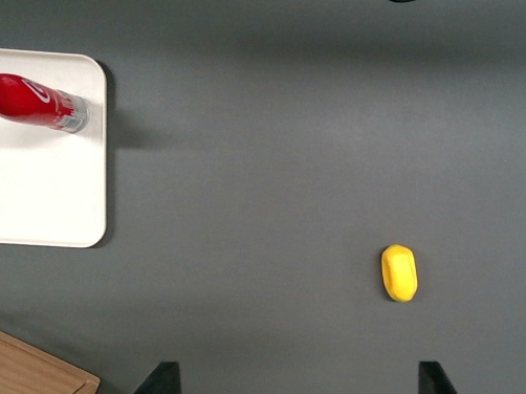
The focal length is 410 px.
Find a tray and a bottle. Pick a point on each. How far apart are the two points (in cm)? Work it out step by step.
Tray: at (41, 173), depth ~ 56.8 cm
Bottle: at (14, 96), depth ~ 43.3 cm
Gap in the image plane ~ 9.0 cm
Depth gap = 56.8 - 43.3 = 13.5 cm
Straight-line distance = sqrt(gap in the image plane**2 + depth gap**2) = sqrt(9.0**2 + 13.5**2) = 16.2 cm
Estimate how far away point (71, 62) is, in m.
0.55
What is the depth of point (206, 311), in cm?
59.8
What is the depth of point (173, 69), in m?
0.56
